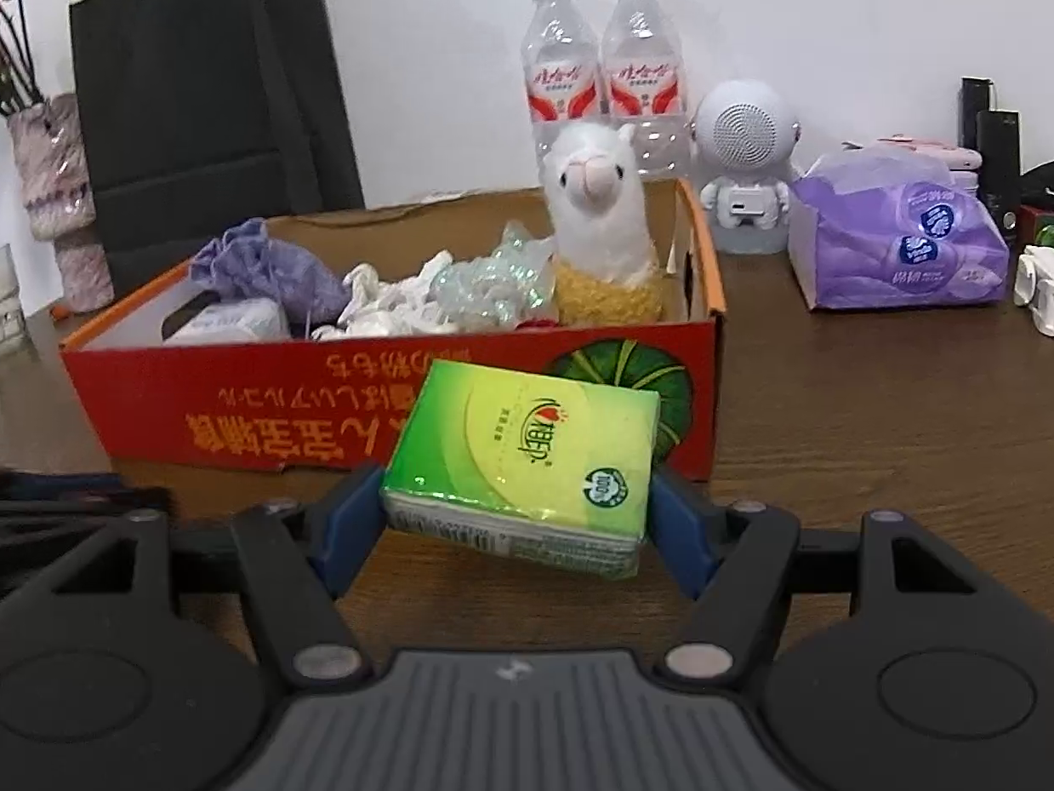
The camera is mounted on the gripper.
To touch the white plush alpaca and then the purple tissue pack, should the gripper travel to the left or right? Right
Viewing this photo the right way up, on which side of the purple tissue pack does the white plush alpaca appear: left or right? Left
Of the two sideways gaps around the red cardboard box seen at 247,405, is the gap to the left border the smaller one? Yes
